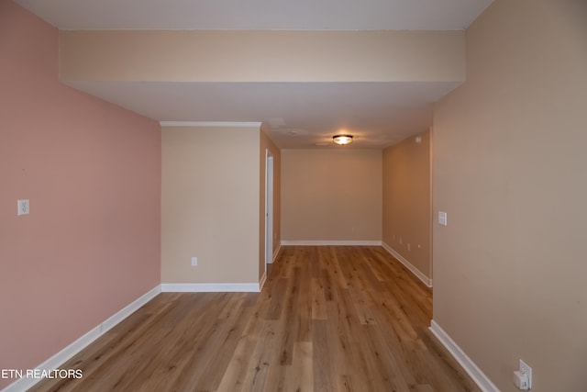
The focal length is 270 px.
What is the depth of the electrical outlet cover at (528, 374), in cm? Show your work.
Edge pixels: (520, 359), (531, 388)
True size ≈ 17.5 cm
Size in the image = √((531 - 520)² + (388 - 359)²) = 31 px
Depth = focal length × true size / size in the image = 270 × 17.5 / 31 = 152.4 cm
